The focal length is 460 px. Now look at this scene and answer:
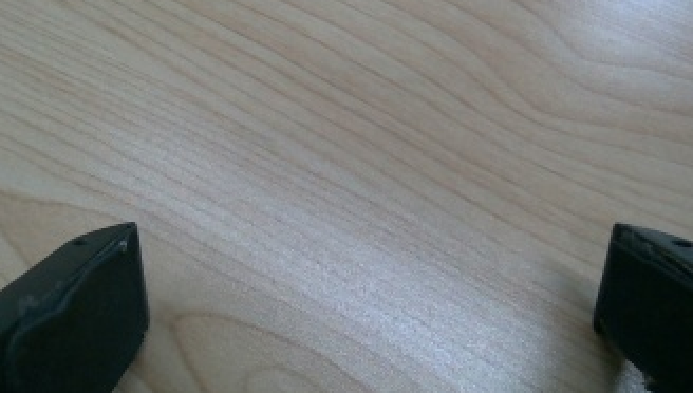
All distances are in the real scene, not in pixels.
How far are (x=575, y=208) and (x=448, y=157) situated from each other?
0.105ft

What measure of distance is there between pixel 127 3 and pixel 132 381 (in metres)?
0.112

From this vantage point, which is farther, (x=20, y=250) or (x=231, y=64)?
(x=231, y=64)

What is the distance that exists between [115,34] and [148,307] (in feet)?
0.282

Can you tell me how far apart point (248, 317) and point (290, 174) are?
0.119ft

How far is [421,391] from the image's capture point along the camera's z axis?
3.57 inches

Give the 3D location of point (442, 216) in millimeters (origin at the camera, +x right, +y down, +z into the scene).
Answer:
(23, 5, 109)

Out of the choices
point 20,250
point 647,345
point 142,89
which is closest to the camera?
point 647,345

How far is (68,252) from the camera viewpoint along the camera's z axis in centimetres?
7.0

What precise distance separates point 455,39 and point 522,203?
2.16 inches

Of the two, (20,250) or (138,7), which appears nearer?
(20,250)

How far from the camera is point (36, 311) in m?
0.055

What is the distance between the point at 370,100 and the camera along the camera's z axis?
0.125m

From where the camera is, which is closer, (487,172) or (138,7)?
(487,172)

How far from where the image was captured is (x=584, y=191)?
0.373 feet

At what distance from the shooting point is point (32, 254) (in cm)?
10.1

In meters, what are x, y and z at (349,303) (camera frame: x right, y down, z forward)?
(0.001, 0.023, 0.099)

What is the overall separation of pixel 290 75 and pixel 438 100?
0.041 meters

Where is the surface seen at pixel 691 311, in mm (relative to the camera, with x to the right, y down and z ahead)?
(49, 16, 66)

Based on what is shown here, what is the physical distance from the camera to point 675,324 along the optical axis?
6.9cm

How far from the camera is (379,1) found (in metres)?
0.143

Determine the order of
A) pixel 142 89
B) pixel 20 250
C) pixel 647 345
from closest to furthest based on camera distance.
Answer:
pixel 647 345
pixel 20 250
pixel 142 89

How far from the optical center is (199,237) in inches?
4.12
